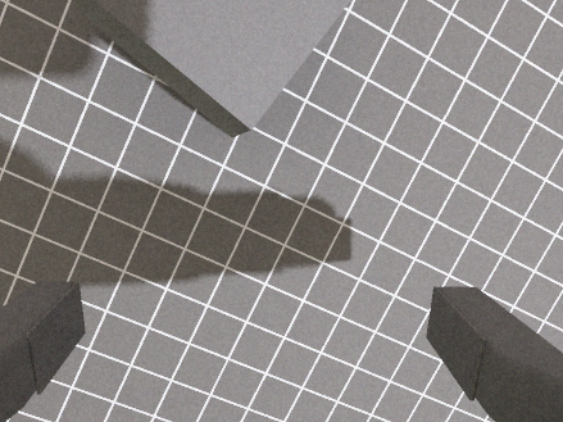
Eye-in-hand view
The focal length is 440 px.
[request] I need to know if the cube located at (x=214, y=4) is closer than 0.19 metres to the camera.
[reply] Yes
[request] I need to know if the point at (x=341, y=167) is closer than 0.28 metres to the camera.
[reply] Yes
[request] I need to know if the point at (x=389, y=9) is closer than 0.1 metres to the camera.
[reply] No
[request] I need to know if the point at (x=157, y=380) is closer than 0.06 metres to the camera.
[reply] No
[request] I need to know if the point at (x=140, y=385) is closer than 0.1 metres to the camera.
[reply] No
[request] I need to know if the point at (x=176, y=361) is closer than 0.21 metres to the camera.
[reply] Yes
